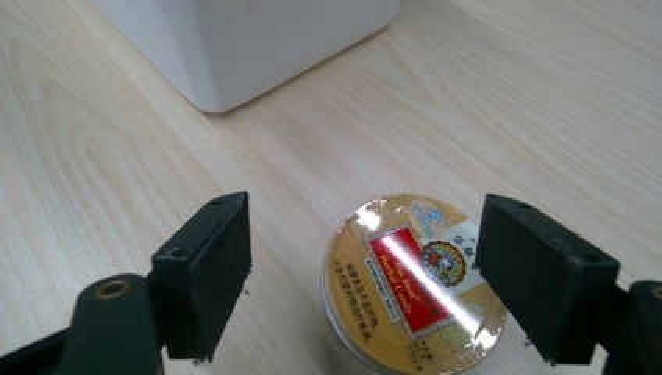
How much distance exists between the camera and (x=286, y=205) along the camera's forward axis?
16.6cm

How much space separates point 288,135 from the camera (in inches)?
7.38

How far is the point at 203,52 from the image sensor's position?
0.149 m

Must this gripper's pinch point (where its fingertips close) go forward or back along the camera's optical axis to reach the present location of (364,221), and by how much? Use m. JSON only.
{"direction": "forward", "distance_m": 0.026}

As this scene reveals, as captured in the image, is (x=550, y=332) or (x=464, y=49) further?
(x=464, y=49)

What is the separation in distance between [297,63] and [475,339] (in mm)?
164

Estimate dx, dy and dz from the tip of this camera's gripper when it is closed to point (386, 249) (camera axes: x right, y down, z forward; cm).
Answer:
(1.3, 1.8, 2.0)

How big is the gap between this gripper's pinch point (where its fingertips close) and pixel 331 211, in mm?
55

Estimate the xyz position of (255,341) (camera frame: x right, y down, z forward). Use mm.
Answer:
(-30, 61, 133)

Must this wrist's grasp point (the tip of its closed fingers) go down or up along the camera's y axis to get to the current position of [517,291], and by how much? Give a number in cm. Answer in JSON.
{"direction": "down", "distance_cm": 1.9}

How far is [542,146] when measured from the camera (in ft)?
0.667

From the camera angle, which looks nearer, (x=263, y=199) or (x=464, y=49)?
(x=263, y=199)

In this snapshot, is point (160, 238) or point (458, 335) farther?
point (160, 238)

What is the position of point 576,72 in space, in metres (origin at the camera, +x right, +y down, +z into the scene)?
(0.178, -0.083, 0.244)

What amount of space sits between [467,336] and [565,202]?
0.113 m

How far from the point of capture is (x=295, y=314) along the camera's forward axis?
0.140m

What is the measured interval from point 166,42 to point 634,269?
9.87 inches

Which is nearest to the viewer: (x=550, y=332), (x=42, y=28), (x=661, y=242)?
(x=550, y=332)

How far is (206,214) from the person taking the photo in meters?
0.082

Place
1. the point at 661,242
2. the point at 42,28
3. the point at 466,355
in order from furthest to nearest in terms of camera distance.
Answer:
1. the point at 42,28
2. the point at 661,242
3. the point at 466,355

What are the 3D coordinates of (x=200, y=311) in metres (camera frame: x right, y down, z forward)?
(-0.026, 0.025, 0.067)

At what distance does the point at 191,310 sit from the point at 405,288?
82 millimetres

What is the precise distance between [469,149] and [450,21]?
0.124m

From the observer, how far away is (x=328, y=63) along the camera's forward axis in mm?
221

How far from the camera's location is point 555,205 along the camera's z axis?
0.597 feet

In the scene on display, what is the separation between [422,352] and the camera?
0.114 meters

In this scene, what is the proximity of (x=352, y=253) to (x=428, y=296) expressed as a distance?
32 mm
